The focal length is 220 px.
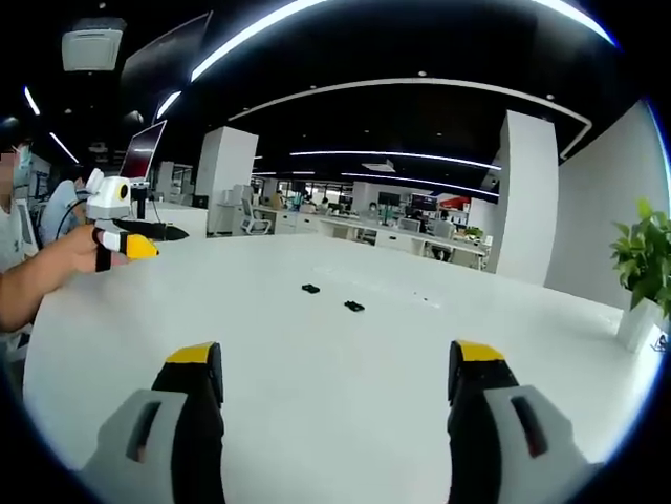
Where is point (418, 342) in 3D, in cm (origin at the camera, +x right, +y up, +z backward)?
(10.8, -11.8, -25.0)

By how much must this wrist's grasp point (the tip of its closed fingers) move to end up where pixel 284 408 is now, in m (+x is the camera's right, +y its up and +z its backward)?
(-0.049, -0.065, -0.006)

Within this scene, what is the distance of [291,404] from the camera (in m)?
0.139

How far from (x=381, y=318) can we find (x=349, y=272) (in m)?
0.232

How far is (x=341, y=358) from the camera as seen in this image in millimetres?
210

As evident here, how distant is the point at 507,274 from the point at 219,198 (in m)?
5.191

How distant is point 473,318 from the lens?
12.80 inches

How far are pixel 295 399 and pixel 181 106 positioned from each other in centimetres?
493.5

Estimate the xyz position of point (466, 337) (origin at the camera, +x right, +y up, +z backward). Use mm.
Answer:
(192, -127, -262)

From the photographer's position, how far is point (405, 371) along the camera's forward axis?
0.195m

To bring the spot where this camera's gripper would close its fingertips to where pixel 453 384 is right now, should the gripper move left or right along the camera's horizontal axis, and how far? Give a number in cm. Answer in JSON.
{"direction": "right", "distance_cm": 4.2}

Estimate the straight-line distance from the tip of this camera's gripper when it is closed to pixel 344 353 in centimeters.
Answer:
10.7

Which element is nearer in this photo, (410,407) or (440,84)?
(410,407)

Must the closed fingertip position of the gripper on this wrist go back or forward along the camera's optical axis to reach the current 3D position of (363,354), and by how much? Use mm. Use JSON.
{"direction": "forward", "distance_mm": 93}

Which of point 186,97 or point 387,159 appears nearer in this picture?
point 186,97

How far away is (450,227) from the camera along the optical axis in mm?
3711

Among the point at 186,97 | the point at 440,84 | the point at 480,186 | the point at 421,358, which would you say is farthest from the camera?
the point at 480,186

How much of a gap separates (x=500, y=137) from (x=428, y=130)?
58.69 inches

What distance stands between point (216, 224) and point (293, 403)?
4918mm

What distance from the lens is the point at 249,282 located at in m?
0.376

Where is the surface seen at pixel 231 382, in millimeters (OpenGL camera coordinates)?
(-87, -112, -147)

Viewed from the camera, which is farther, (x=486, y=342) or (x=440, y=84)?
(x=440, y=84)

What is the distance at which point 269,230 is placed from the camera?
338.3 cm

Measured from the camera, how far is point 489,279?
2.085ft

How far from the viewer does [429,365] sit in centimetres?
20.3

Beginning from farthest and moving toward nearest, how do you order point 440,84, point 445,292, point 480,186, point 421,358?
point 480,186
point 440,84
point 445,292
point 421,358

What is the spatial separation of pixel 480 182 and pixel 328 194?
3.753m
